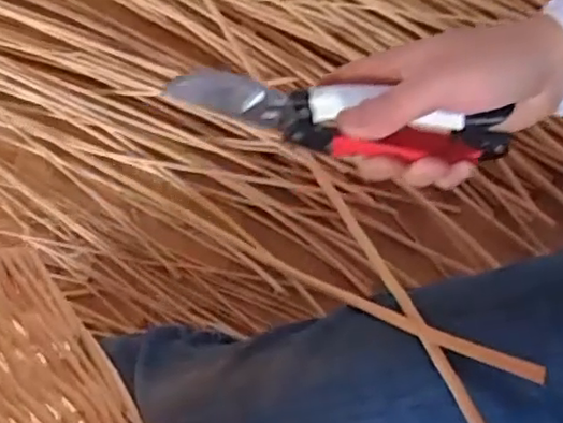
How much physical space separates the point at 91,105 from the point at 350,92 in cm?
58.6

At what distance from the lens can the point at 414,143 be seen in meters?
0.41

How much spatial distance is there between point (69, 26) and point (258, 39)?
0.833 ft

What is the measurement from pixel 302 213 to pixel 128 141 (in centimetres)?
23.4

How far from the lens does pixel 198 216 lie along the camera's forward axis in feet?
2.82

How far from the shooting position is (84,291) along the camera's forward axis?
2.728 feet

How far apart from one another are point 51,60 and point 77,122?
0.10 metres

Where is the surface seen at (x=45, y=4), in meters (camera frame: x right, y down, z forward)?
(-0.322, -0.282, 0.970)

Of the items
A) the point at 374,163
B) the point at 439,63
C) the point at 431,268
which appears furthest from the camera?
the point at 431,268

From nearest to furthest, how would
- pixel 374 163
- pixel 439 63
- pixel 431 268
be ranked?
pixel 439 63 < pixel 374 163 < pixel 431 268

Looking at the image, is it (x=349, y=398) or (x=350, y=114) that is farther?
(x=349, y=398)

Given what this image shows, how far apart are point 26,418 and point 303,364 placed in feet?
0.54

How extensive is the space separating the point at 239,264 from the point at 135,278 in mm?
122

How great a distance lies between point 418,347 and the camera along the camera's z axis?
0.44m

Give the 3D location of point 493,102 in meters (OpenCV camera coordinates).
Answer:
(0.112, -0.057, 0.378)

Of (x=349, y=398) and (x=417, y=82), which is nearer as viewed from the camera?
(x=417, y=82)

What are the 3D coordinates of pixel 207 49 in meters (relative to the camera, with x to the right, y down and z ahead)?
(-0.097, -0.212, 0.937)

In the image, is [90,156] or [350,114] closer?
[350,114]

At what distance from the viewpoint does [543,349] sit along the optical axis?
0.43m

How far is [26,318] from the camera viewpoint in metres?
0.46

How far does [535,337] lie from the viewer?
17.04 inches

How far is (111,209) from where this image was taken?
0.86m

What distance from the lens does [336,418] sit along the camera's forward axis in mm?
425
